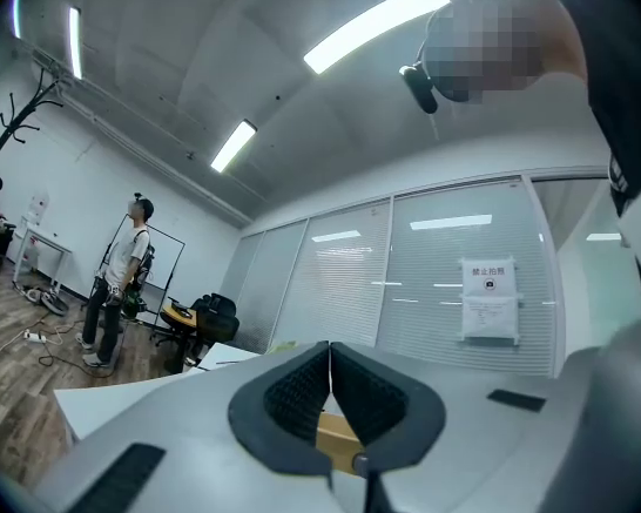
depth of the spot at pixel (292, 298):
83 inches
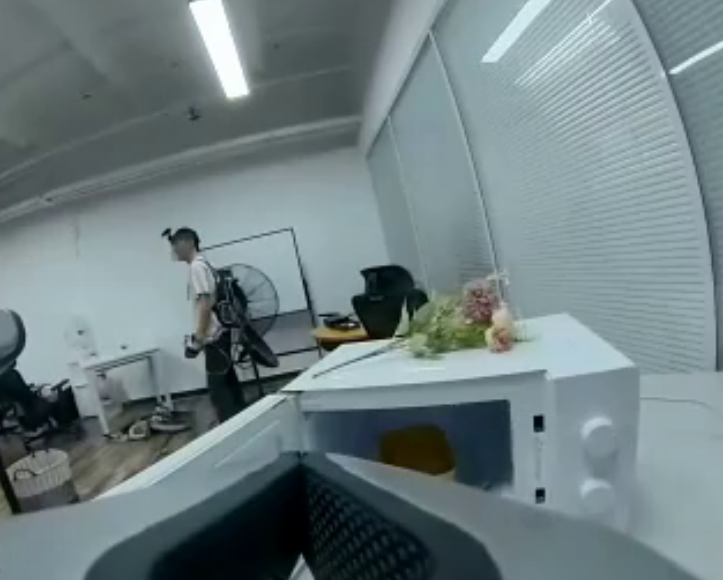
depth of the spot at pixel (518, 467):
18 inches
